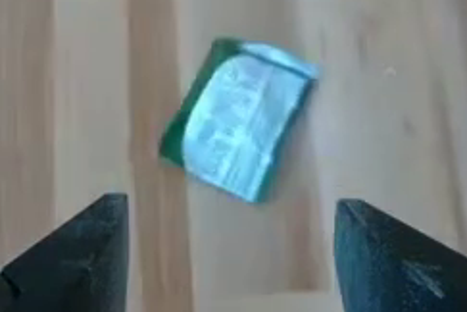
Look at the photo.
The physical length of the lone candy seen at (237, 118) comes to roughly 5 centimeters.
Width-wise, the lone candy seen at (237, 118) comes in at 4 centimeters.
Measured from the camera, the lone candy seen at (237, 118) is 21 centimeters away.
